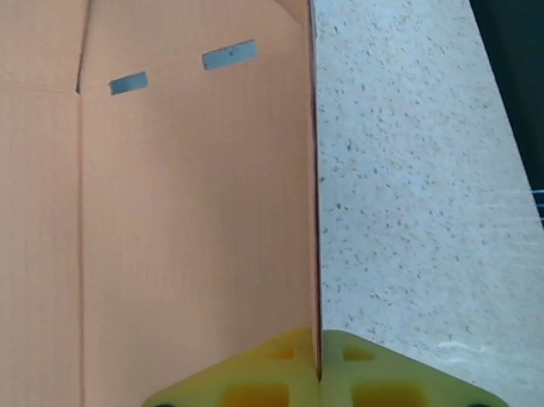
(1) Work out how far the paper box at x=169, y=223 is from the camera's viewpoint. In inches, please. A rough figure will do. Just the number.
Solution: 6
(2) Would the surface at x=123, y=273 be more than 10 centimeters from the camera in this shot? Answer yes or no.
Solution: Yes
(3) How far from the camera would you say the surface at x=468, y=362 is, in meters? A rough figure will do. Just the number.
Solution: 0.36
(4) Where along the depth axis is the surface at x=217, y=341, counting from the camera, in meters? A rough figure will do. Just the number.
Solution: 0.14
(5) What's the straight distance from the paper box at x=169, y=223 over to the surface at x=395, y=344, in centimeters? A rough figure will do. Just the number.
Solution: 21
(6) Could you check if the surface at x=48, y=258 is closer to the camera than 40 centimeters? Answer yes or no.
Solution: Yes
